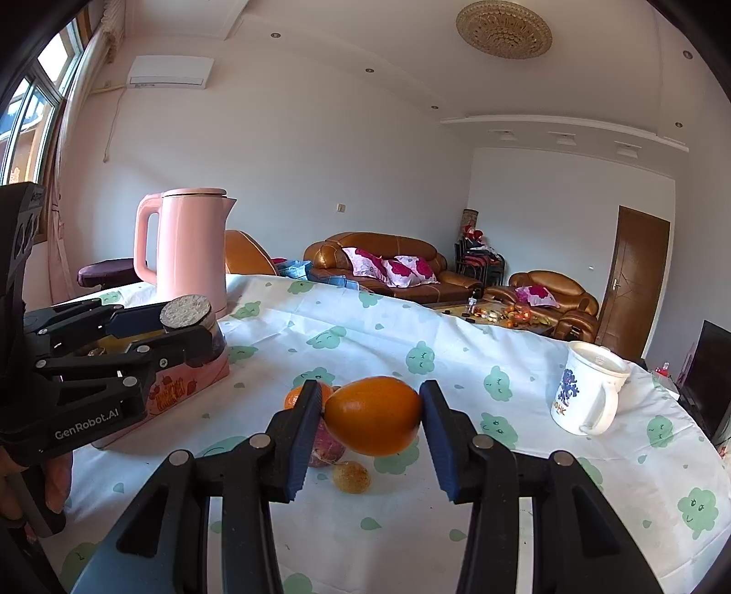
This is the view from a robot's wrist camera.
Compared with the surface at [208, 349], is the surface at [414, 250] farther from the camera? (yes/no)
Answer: Yes.
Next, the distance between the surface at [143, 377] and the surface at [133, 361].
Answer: Straight line: 0.01 meters.
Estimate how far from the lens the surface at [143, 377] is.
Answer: The depth is 0.09 meters.
